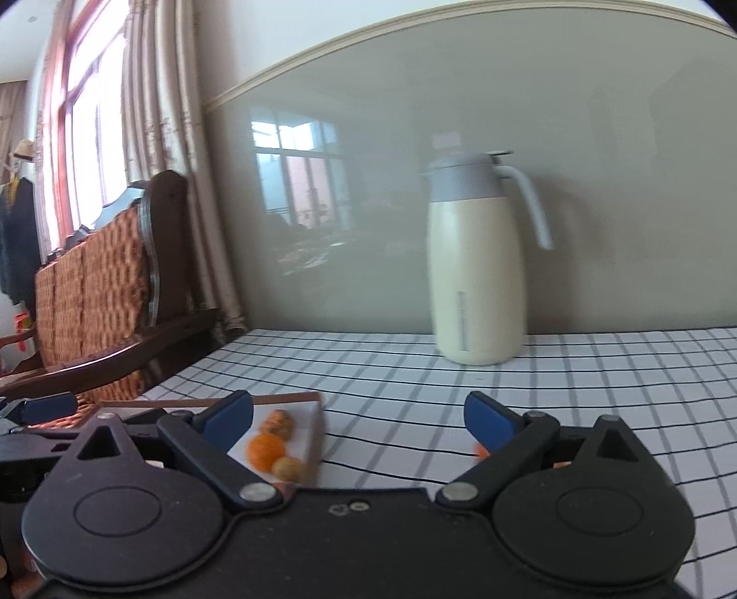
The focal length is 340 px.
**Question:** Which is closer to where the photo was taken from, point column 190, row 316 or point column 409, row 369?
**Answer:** point column 409, row 369

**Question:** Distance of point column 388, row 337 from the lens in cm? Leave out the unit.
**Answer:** 58.4

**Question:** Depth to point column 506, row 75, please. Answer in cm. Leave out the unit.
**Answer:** 40.6

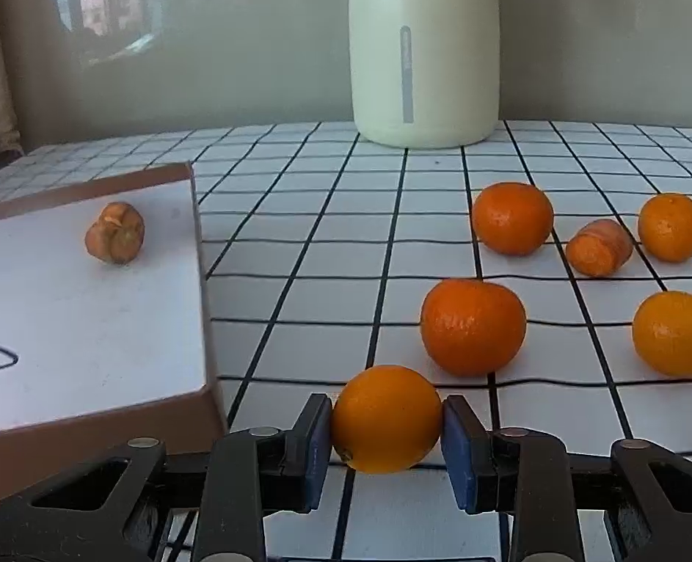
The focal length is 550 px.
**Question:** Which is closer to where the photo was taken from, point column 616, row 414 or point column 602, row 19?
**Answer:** point column 616, row 414

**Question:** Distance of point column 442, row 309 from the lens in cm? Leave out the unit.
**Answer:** 19.1

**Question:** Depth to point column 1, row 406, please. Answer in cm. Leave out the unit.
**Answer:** 19.9

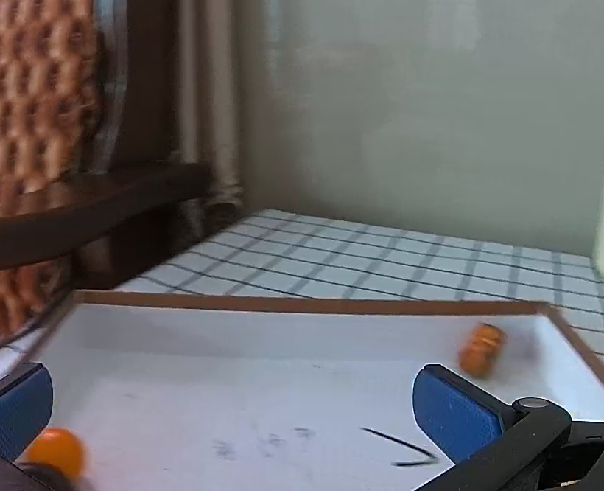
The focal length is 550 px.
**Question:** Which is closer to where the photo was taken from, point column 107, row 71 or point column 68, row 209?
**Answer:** point column 68, row 209

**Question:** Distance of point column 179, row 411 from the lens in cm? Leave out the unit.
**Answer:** 30.9

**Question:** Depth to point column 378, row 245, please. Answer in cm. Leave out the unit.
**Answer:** 61.0

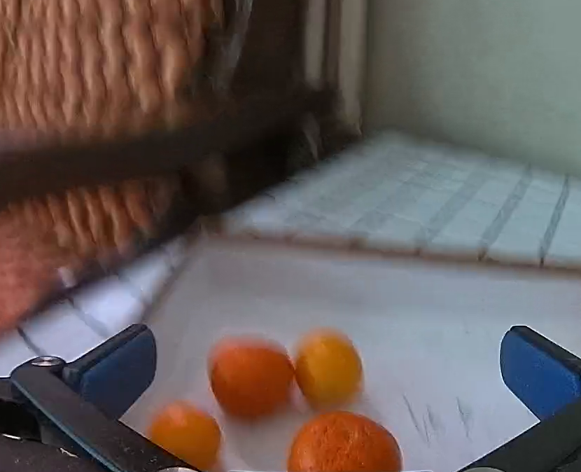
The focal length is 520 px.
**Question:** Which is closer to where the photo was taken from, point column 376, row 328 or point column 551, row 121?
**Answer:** point column 376, row 328

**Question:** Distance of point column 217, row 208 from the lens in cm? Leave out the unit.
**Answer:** 57.2

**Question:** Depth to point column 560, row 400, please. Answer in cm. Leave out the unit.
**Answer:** 9.9

